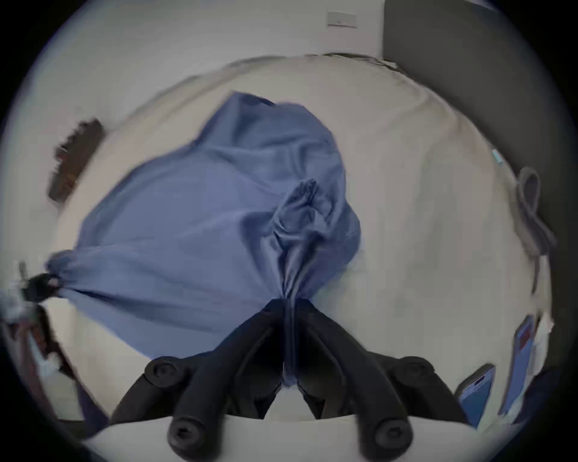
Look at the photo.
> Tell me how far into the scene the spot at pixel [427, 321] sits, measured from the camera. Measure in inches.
It's about 4.3 in away.
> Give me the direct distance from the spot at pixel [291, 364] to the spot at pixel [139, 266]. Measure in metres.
That's roughly 0.211 m.
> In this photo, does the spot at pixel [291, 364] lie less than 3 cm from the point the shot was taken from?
nope
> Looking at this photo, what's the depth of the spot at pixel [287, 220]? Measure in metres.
About 0.150 m.
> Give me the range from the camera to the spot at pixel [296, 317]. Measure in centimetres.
Roughly 8.3 cm from the viewpoint.
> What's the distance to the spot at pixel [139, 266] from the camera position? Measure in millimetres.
160 mm.
